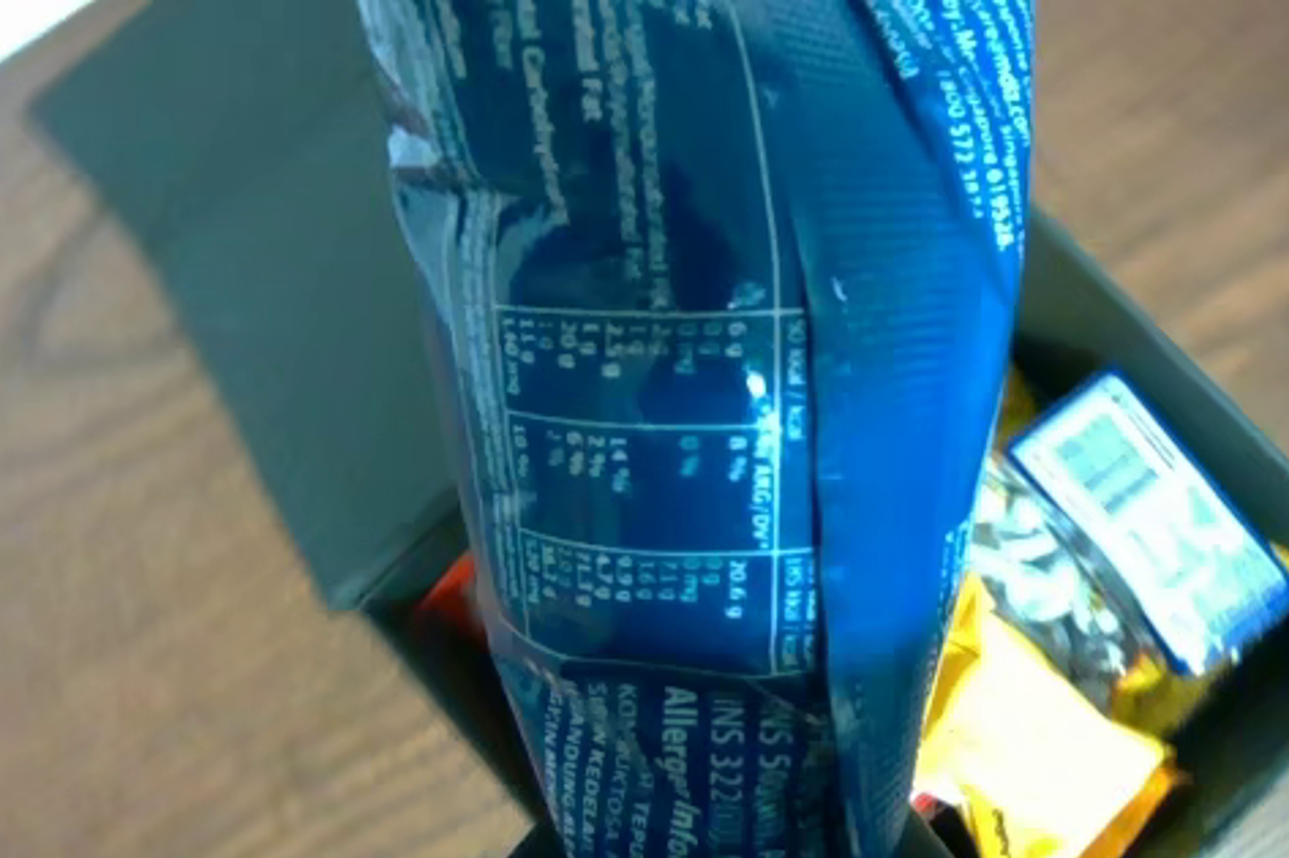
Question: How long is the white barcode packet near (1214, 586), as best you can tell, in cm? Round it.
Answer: I'd put the white barcode packet near (1214, 586) at 8 centimetres.

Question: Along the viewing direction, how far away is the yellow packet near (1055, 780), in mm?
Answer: The yellow packet near (1055, 780) sits about 207 millimetres away.

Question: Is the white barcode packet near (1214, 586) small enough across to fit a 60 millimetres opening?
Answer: yes

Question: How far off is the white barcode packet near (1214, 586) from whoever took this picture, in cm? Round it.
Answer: Roughly 22 centimetres.

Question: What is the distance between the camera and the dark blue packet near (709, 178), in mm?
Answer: About 51 millimetres.

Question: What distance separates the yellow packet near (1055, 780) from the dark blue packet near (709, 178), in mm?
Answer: Straight line: 194 millimetres.

